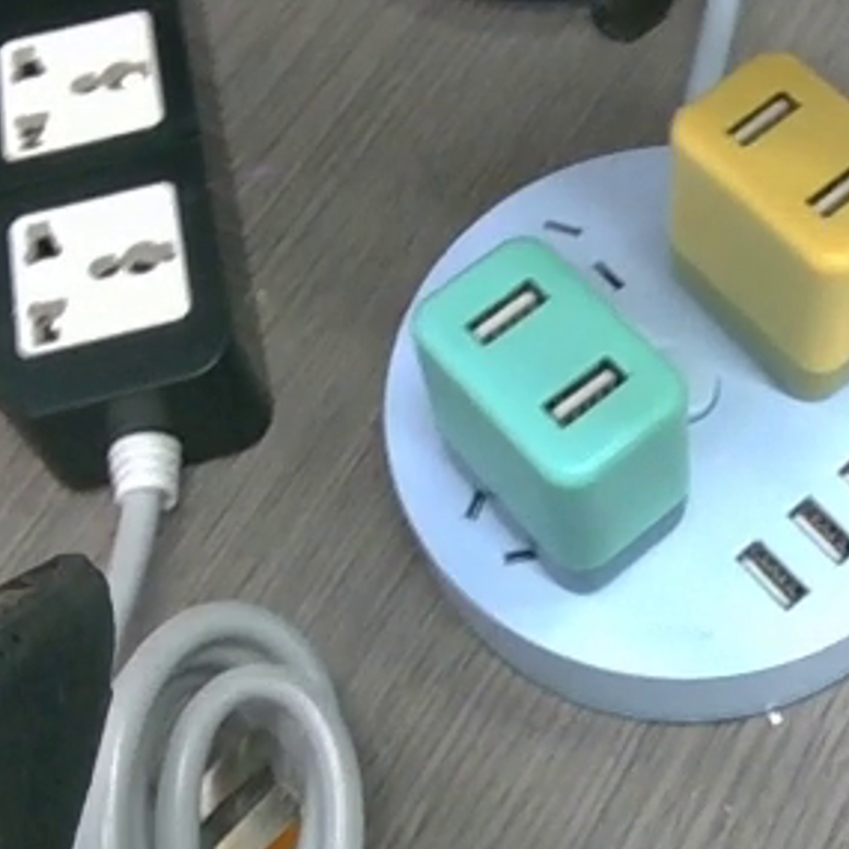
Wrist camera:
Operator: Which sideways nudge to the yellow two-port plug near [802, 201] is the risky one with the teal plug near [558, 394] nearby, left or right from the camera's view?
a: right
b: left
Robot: b
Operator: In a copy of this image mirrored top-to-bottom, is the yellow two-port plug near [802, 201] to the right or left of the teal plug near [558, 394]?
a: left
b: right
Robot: b
